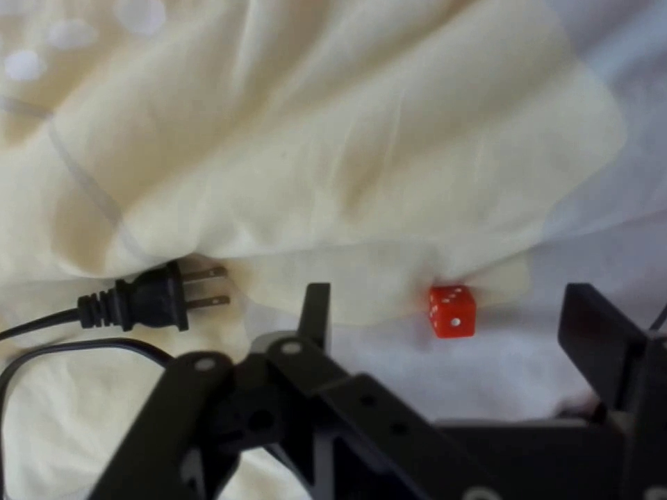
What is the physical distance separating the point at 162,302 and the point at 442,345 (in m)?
0.110

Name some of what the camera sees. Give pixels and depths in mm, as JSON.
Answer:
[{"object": "small orange-red die", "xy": [454, 312], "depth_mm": 191}, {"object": "black plug", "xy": [153, 297], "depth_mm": 187}, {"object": "patterned bed", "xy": [385, 180], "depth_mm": 160}]

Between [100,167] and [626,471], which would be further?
[100,167]

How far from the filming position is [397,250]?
0.189m

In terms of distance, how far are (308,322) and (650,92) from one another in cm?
12.4

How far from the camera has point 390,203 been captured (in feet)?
0.532

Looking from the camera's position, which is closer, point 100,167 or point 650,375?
point 650,375

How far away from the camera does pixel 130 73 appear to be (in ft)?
0.511

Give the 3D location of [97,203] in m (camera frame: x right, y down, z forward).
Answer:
(-0.075, -0.015, 0.165)

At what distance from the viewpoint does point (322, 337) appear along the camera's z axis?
0.129 metres

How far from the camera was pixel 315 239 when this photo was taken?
167 mm

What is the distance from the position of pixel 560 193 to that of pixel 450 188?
3.5 cm

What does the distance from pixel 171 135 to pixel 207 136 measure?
0.036 ft

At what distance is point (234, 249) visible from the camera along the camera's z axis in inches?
6.85

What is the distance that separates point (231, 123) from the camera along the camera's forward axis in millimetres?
162

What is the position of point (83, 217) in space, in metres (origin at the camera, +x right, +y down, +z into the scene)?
(-0.080, -0.011, 0.166)

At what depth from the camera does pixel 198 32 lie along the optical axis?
152 millimetres

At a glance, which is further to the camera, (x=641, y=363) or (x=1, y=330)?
(x=1, y=330)
